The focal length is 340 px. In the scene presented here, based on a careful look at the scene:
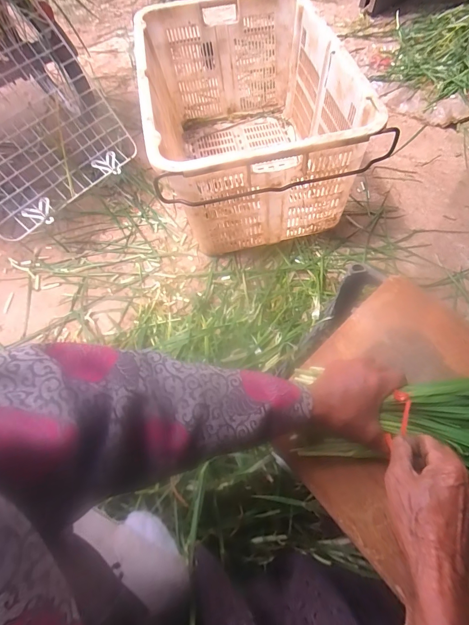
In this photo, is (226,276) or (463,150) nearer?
(226,276)

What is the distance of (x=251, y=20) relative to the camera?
0.974 meters

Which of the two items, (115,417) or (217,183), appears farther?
(217,183)

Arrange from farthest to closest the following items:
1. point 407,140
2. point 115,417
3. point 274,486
point 407,140 > point 274,486 > point 115,417

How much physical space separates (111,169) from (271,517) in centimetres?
93.3

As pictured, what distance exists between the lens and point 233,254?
965 mm

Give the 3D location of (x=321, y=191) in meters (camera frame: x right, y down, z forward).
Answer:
(0.209, -0.293, 0.775)

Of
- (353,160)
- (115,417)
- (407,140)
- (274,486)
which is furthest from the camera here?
(407,140)

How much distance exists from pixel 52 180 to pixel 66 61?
31.8 centimetres

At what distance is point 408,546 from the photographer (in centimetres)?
29.6

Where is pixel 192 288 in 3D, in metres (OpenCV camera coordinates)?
(-0.107, -0.073, 0.925)

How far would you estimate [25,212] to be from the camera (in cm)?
91.1

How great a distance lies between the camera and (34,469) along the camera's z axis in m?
0.284

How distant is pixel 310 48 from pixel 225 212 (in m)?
0.599

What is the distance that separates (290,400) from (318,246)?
66.3 cm

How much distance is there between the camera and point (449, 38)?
1219 millimetres

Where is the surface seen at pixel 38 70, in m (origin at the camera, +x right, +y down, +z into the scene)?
(-0.516, -0.643, 0.863)

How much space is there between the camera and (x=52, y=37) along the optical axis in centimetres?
82.5

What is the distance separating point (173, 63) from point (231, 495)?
4.021 feet

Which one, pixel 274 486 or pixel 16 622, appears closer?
pixel 16 622

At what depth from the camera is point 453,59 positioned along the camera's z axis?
1.202 metres

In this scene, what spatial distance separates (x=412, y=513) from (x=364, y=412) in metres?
0.113

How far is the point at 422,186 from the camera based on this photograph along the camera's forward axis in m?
1.033
